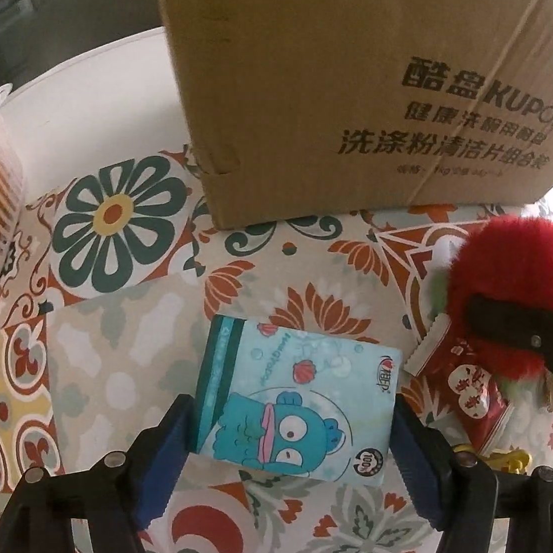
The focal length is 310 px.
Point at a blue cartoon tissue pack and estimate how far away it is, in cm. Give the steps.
Position in the image: (291, 402)
Opposite edges: (281, 474), (308, 332)
Span in pixels = sqrt((308 - 281)^2 + (474 - 332)^2) = 145 px
Physical span ≈ 4.9 cm
Depth = focal length * physical span / span in pixels = 310 * 4.9 / 145 = 10.5 cm
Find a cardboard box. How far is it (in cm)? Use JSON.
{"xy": [336, 96], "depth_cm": 7.4}
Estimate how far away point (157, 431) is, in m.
0.086
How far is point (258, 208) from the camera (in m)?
0.129
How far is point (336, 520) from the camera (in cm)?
11.4
